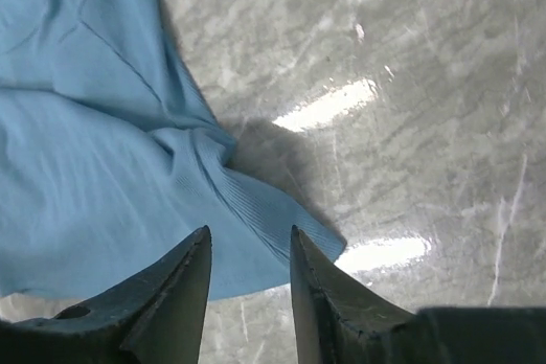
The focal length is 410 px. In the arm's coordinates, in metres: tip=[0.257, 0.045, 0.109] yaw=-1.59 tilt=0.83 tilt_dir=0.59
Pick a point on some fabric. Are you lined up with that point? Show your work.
Fabric: at (100, 149)
Going straight down, the gripper lands at: (351, 186)
Error right in the picture ≈ -0.188 m
Error up in the picture ≈ 0.010 m
Picture right, in the arm's axes = (cos(yaw), sin(yaw)) = (cos(-1.59), sin(-1.59)) = (-0.019, -1.000)
Picture up, in the arm's axes = (-sin(yaw), cos(yaw)) = (1.000, -0.019)
Move = error right · picture right + error up · picture up = -0.188 · (-0.019, -1.000) + 0.010 · (1.000, -0.019) = (0.014, 0.188) m
Goal = tip + move = (0.257, 0.045) + (0.014, 0.188) = (0.271, 0.233) m
Distance to move = √(0.014² + 0.188²) = 0.189 m
Lined up (within 0.02 m)? 0.189 ≥ 0.02, so no
